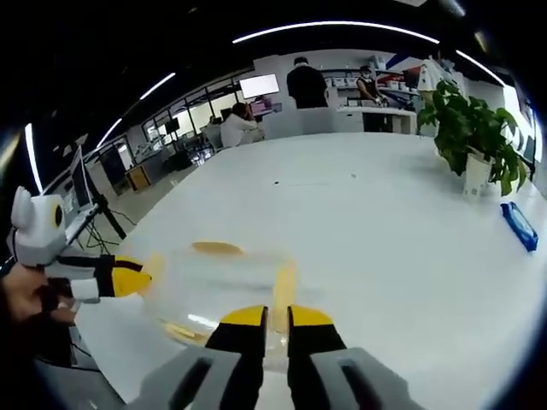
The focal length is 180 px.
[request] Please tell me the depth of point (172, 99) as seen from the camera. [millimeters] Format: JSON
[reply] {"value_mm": 4051}
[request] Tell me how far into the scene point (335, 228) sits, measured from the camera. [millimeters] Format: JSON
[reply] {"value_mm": 295}
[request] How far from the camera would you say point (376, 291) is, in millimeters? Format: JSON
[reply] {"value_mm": 185}
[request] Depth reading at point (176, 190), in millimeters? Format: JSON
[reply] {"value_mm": 665}
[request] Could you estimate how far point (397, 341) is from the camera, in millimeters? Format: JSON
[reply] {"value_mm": 126}
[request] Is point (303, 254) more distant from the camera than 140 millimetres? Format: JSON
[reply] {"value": true}
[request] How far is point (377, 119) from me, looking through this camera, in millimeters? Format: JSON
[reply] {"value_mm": 2681}
